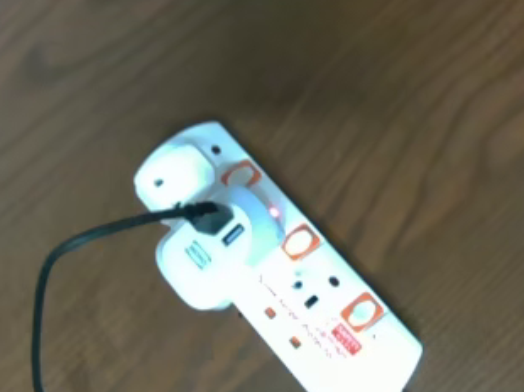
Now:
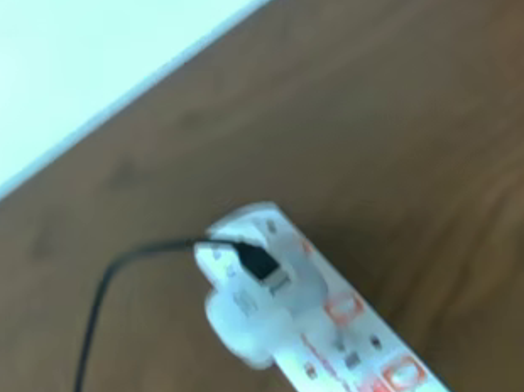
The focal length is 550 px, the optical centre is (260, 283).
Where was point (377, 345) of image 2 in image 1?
[335, 283]
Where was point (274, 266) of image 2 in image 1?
[226, 219]
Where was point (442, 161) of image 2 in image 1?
[401, 55]
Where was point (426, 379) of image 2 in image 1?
[383, 315]
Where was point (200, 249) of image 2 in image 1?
[139, 176]
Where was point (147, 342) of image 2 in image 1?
[96, 273]
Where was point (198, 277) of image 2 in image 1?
[141, 200]
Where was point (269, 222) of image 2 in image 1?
[213, 145]
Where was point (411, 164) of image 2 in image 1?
[367, 59]
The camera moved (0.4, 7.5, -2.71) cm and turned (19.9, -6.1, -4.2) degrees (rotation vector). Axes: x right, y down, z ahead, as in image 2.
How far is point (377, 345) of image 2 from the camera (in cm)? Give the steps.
Match in image 1: (335, 283)
Lens distortion: small
Without the rotation = (335, 283) rotated by (-19.9, 6.1, 4.2) degrees = (396, 493)
Disparity in y = 493 - 345 = 148 px
Pixels from centre = 493 - 283 = 210 px
Depth = (focal length × move down - pixels from centre × move ahead) / disparity = (550 × 7.5 - 210 × (-2.71)) / 148 = (4125 - (-569.1)) / 148 = 4694.1 / 148 = 31.7 cm
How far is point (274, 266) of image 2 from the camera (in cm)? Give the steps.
Match in image 1: (226, 219)
Lens distortion: small
Without the rotation = (226, 219) rotated by (-19.9, 6.1, 4.2) degrees = (283, 412)
Disparity in y = 412 - 266 = 146 px
Pixels from centre = 412 - 283 = 129 px
Depth = (focal length × move down - pixels from centre × move ahead) / disparity = (550 × 7.5 - 129 × (-2.71)) / 146 = (4125 - (-349.59)) / 146 = 4474.59 / 146 = 30.6 cm
